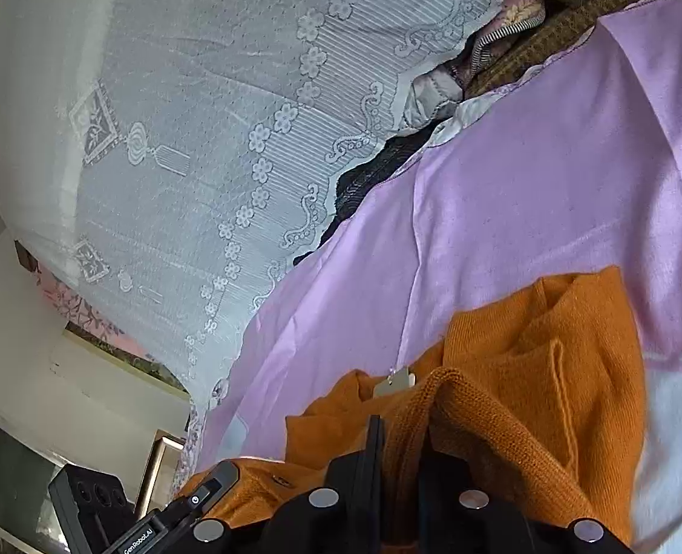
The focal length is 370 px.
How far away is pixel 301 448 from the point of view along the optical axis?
0.316 metres

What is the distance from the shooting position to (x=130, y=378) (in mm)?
1673

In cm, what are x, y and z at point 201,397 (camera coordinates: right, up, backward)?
(-45.5, -36.2, -108.5)

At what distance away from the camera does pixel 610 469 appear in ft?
0.306

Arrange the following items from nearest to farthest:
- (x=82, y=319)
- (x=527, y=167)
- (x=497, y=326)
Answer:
(x=497, y=326)
(x=527, y=167)
(x=82, y=319)

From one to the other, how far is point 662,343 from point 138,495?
2003mm

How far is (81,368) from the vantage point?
1.562 meters

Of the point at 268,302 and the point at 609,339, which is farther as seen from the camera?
the point at 268,302

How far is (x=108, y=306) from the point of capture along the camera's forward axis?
103.6cm

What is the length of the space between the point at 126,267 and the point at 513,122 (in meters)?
0.956

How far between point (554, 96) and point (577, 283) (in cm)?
17.9

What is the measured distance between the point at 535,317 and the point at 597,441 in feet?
0.259

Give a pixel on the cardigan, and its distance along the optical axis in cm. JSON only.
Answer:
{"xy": [590, 357], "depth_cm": 12.7}

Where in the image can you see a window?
(15, 532)

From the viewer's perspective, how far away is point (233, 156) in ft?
2.044

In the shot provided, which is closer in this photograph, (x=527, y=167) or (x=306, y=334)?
(x=527, y=167)

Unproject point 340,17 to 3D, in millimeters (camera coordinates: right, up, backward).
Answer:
(-16, 336, -395)

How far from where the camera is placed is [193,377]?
3.551ft

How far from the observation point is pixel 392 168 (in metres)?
0.562
